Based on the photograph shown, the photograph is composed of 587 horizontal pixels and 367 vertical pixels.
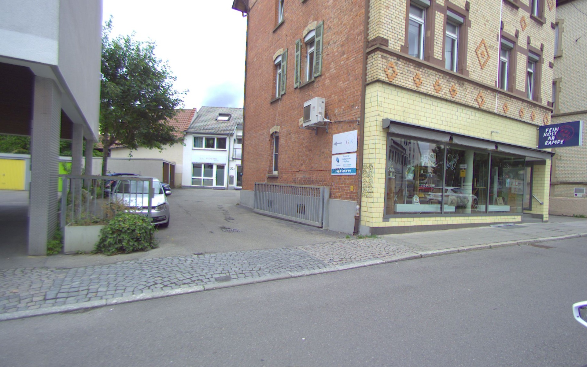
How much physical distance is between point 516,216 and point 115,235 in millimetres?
13764

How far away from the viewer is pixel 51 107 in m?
5.75

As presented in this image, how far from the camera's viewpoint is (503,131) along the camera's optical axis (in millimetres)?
11304

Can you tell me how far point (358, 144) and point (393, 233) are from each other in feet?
8.35

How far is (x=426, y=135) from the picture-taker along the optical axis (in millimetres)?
8814

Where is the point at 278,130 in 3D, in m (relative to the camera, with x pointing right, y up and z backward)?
(-0.73, 2.31, -13.05)

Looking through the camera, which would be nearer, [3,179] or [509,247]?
[509,247]

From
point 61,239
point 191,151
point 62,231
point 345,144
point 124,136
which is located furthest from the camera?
point 191,151

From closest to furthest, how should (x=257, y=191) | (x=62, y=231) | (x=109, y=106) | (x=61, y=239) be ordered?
(x=62, y=231), (x=61, y=239), (x=257, y=191), (x=109, y=106)

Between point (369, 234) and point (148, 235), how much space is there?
5275mm

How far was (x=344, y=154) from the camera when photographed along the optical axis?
9.10 meters

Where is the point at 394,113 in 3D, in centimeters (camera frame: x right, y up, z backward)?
(278, 194, -848)

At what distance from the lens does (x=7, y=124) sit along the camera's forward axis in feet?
39.1

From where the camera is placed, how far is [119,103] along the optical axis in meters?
18.3

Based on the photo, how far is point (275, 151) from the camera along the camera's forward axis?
1342 cm

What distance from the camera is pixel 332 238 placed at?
7515 mm

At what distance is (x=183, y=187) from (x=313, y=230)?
21.7 meters

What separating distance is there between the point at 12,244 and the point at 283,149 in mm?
8803

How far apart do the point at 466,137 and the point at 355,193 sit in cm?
448

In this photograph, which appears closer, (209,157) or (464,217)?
(464,217)

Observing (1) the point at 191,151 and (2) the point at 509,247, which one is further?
(1) the point at 191,151

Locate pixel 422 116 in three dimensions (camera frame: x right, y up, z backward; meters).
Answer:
(3.82, 2.01, -9.05)

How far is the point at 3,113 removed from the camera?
948cm
